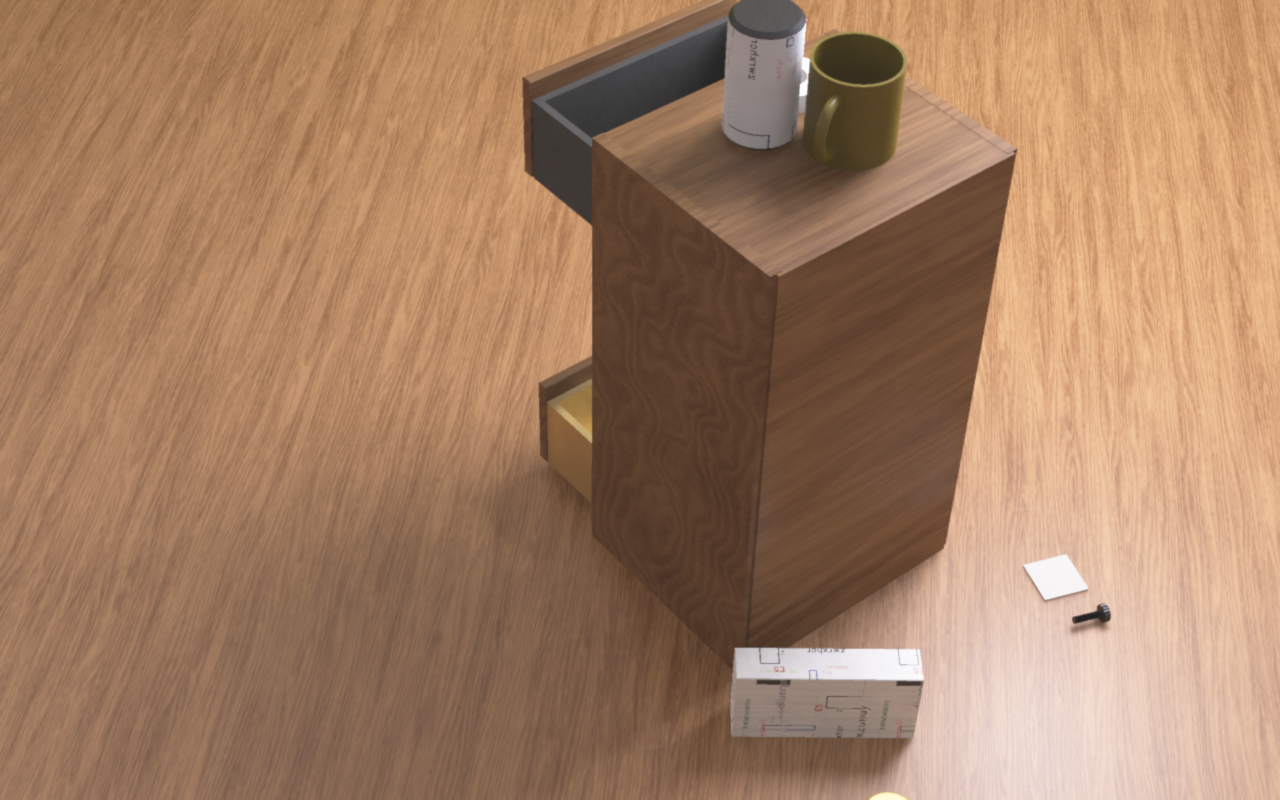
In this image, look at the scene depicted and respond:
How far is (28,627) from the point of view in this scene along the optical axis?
2024mm

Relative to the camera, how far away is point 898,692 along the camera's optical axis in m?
1.894

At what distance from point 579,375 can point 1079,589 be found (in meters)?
0.566

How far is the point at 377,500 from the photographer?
216.0 centimetres

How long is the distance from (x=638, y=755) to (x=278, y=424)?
0.598 meters

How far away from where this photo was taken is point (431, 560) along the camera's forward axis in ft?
6.886

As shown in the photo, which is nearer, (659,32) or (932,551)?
(659,32)

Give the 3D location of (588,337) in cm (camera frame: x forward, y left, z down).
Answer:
(235.5, 6.0, -7.3)

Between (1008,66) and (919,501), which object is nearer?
(919,501)

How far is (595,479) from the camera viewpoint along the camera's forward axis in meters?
2.064

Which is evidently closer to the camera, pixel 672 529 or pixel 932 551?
pixel 672 529

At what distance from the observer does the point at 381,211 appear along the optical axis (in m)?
2.518

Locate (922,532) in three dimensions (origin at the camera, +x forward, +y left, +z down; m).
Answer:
(2.070, -0.290, 0.136)

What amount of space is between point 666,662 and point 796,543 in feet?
0.651

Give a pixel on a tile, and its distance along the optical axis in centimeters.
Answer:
(1055, 578), 209.1 centimeters

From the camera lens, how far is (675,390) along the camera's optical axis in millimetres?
1849

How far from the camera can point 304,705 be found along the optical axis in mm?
1960

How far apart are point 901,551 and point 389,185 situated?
877mm

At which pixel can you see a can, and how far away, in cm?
(763, 73), 170.5 cm
